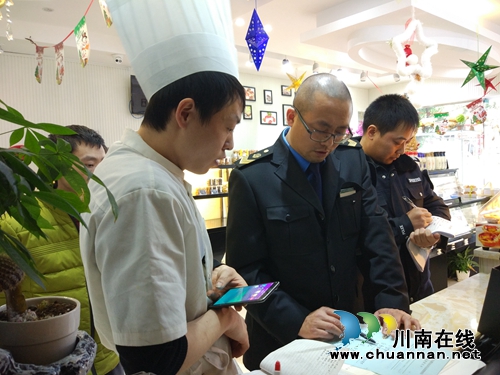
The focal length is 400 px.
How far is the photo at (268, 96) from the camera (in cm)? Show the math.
Edge pixels: (267, 89), (268, 104)
Actual size across the line of sight: about 21.0 cm
Apparent size = sqrt((268 - 267)^2 + (104 - 89)^2) = 15 px
Depth = focal length * actual size / apparent size = 400 * 21.0 / 15 = 560.0 cm
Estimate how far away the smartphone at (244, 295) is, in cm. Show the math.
Edge pixels: (209, 307), (279, 282)
Actual size across the line of sight: about 15.8 cm
Apparent size = sqrt((279 - 209)^2 + (307 - 282)^2) = 74 px
Depth = focal length * actual size / apparent size = 400 * 15.8 / 74 = 85.4 cm
